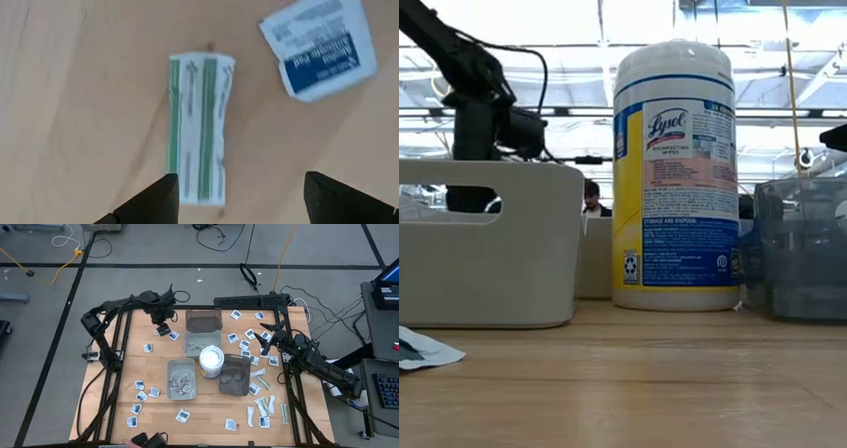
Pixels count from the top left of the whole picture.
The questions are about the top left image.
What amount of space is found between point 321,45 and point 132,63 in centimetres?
9.5

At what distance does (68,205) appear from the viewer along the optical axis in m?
0.179

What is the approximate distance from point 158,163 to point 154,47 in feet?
0.208

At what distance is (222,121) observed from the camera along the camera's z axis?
0.532 ft

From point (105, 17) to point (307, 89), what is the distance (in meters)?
0.107

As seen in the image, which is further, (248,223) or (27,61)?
(248,223)

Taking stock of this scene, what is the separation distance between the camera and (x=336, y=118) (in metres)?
0.161

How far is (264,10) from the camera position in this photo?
0.147 m

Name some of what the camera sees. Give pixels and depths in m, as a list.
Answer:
- narrow green-white strip [201, 129]: 0.164 m

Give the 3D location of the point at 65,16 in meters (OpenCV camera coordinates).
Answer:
(-0.064, -0.046, 0.150)

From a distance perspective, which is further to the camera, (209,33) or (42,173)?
(42,173)

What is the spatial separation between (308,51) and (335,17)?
0.79 inches

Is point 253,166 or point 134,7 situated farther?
point 253,166

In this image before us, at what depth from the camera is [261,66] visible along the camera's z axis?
0.506 feet

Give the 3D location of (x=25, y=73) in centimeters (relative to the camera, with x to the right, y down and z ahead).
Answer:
(-8.8, -2.0, 15.8)

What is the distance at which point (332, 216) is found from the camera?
8.3 cm

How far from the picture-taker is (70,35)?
0.500 ft

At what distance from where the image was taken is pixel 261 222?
0.181 meters
